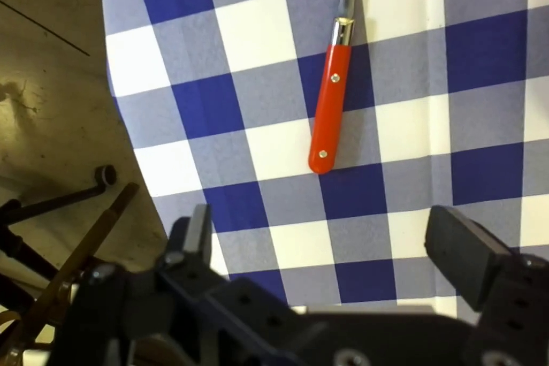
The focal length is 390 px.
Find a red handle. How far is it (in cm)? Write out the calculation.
Position in the image: (332, 89)
Edges: (319, 173), (340, 45)
Size in pixels = sqrt((340 - 319)**2 + (173 - 45)**2) = 130 px
Actual size ~ 8.7 cm
Distance from the camera = focal length * actual size / size in pixels = 390 * 8.7 / 130 = 26.1 cm
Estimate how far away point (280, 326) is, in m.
0.083
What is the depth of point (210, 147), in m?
0.291
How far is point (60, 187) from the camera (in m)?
1.241
